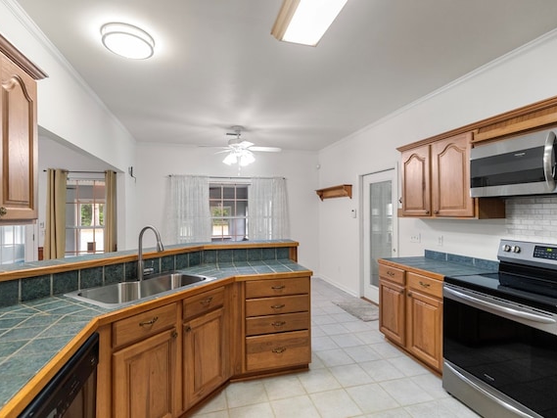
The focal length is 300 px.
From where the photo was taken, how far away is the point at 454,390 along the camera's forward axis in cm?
223

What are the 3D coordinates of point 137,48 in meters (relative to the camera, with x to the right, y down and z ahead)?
(-1.01, -1.15, 2.12)

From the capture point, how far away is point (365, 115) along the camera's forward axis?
13.0 ft

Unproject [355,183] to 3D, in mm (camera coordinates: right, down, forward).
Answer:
(1263, -417, 4846)

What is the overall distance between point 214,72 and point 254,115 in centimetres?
120

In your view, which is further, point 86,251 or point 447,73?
point 86,251

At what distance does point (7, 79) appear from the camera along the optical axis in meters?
1.30

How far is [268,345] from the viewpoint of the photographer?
96.8 inches

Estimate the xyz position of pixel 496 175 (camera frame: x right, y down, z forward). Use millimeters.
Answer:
(1676, -256, 2284)

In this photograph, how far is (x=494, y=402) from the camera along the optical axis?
1.92 m

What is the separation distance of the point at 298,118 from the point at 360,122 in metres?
0.95

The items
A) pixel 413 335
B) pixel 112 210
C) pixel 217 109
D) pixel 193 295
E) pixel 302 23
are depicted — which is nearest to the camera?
pixel 302 23

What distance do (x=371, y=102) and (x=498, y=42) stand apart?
1366mm

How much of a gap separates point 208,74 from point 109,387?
2.51 metres

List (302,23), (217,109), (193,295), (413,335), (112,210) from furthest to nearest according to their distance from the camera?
(112,210), (217,109), (413,335), (193,295), (302,23)

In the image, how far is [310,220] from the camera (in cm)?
629

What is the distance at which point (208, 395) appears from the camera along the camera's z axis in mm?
2195

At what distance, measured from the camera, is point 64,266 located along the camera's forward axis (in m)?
1.85

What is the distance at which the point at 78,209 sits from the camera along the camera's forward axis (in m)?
5.21

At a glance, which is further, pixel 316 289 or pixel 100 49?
pixel 316 289

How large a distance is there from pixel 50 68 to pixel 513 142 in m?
3.54

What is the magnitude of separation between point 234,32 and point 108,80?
5.05ft

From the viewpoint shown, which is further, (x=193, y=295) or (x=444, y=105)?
(x=444, y=105)
